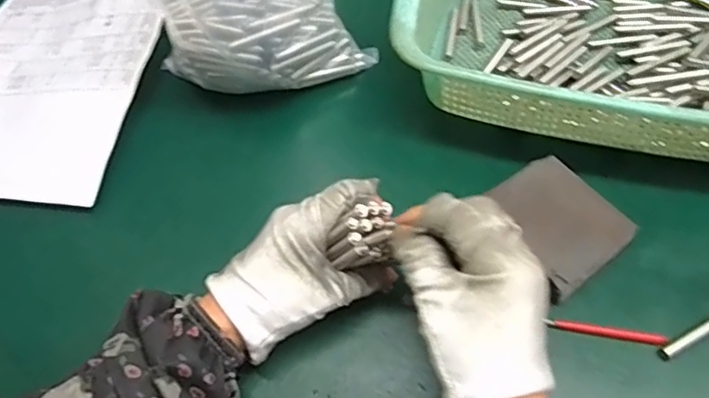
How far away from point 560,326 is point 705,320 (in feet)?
0.292

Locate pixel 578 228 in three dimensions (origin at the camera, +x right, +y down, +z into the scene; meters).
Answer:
(0.140, 0.018, 0.355)

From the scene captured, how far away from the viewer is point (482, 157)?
0.446 m

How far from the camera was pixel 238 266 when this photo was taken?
13.89 inches

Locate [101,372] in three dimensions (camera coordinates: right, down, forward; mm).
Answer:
(-133, 92, 326)

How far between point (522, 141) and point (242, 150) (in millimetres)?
226

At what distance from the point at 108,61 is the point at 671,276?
1.550 feet

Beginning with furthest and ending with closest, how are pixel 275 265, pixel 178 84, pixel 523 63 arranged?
1. pixel 178 84
2. pixel 523 63
3. pixel 275 265

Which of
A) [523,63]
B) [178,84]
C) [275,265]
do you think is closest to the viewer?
[275,265]

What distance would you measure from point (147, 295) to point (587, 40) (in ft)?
1.283

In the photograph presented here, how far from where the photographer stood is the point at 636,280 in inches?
14.46

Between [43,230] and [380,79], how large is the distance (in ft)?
0.941

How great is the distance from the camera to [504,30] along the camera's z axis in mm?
484

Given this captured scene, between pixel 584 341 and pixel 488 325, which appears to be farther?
pixel 584 341

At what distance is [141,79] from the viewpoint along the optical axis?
1.617 ft

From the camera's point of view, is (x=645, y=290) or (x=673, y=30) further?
(x=673, y=30)

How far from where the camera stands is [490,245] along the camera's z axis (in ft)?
0.905

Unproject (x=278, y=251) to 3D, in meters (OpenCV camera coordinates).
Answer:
(-0.043, 0.030, 0.344)

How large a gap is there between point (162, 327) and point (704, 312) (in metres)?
0.319

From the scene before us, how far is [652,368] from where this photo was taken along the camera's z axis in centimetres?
34.0

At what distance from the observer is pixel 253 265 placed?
347 millimetres

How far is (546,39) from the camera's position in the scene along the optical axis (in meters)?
0.473

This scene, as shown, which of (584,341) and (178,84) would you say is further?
(178,84)
